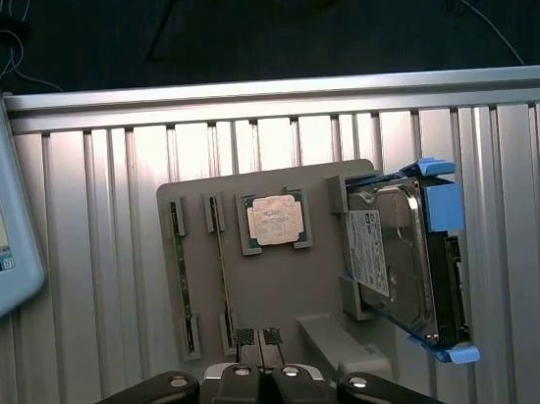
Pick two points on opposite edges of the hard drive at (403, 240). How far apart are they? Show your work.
Physical size: about 10.0 cm
Edge pixels: (398, 178), (412, 335)
Size in the image = sqrt((412 - 398)^2 + (335 - 178)^2) = 158 px
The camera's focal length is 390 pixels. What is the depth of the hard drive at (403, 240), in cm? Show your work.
Distance = focal length * physical size / size in the image = 390 * 10.0 / 158 = 24.7 cm
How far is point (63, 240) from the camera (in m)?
0.37
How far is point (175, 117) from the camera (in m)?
0.37
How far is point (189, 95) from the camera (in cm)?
37.3
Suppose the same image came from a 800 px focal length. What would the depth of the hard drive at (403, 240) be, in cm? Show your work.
Distance = focal length * physical size / size in the image = 800 * 10.0 / 158 = 50.6 cm
